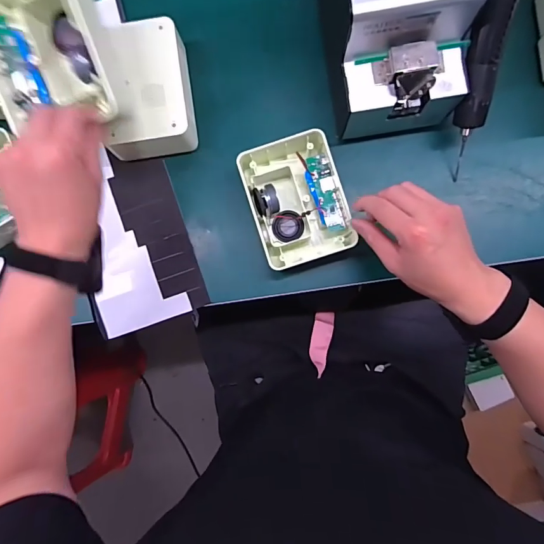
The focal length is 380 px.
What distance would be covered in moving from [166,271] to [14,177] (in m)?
0.205

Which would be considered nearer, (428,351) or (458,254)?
(458,254)

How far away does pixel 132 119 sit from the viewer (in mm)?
427

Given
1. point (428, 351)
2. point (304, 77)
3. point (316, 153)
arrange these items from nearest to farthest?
point (316, 153) < point (304, 77) < point (428, 351)

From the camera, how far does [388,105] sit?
1.312ft

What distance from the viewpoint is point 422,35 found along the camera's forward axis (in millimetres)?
379

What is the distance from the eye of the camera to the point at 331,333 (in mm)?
586

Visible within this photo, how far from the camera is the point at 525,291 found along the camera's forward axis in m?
0.359

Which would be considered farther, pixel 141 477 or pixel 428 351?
pixel 141 477

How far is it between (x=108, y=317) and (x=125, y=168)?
0.625 feet

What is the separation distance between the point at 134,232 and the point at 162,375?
82.6 cm

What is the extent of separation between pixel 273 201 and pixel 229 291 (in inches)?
4.91

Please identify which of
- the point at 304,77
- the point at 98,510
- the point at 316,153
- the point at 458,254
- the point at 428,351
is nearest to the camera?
the point at 458,254

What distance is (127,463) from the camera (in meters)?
1.133

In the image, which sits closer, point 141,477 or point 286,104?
point 286,104

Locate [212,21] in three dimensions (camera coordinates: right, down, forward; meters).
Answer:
(-0.076, -0.319, 0.484)

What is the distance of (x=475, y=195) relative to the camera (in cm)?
46.2

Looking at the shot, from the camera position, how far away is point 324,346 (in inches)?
22.52

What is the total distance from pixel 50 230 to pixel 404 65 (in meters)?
0.363

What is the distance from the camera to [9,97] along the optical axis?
0.356 meters

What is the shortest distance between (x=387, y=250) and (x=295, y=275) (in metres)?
0.144

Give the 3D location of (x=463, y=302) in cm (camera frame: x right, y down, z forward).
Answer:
(17.8, 2.8, 35.4)

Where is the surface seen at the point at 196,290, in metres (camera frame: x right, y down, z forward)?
(-0.094, 0.023, 0.475)
